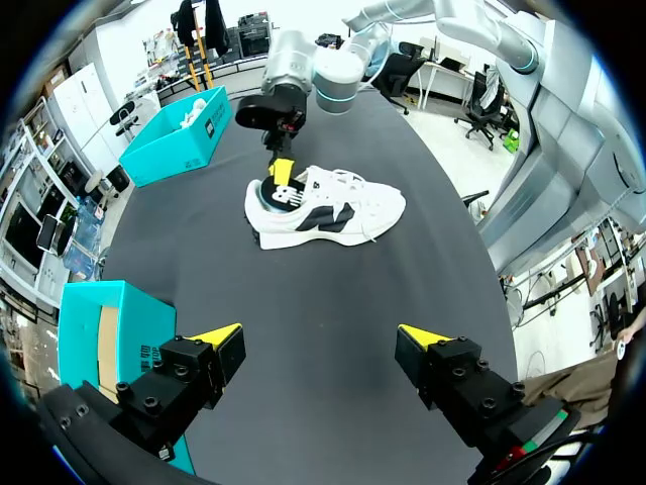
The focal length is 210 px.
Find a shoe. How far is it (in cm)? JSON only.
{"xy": [344, 209], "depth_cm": 33.9}
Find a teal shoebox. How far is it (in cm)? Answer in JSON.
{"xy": [165, 151], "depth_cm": 42.6}
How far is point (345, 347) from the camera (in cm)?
29.9
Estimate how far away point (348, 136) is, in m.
0.56
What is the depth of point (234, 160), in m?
0.52
